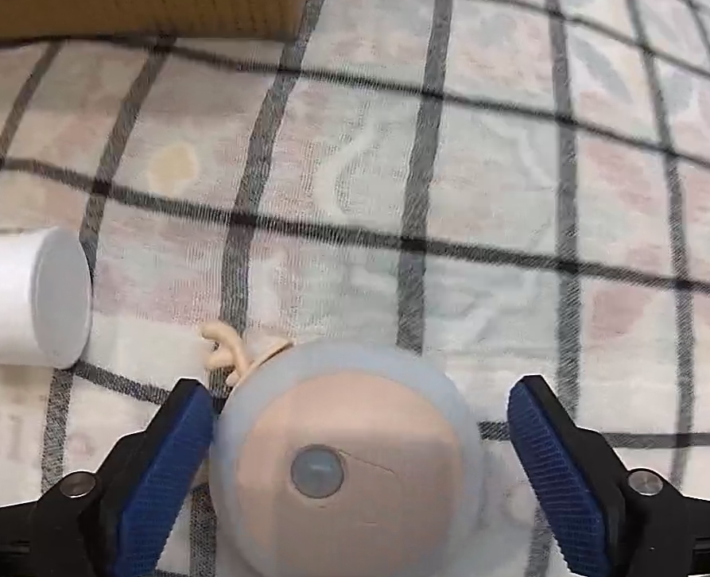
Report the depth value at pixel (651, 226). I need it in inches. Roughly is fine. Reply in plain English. The estimated depth of pixel (651, 226) from the camera is 6 in.
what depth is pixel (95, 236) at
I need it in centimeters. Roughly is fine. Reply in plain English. In camera coordinates, pixel (95, 236) has a depth of 14 cm.
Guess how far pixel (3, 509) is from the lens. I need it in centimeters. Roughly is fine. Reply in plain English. In camera coordinates, pixel (3, 509) has a depth of 7 cm.
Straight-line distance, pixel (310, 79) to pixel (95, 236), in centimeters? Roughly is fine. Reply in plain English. Pixel (310, 79) and pixel (95, 236) are 9 cm apart.
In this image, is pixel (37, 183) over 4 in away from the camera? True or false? True
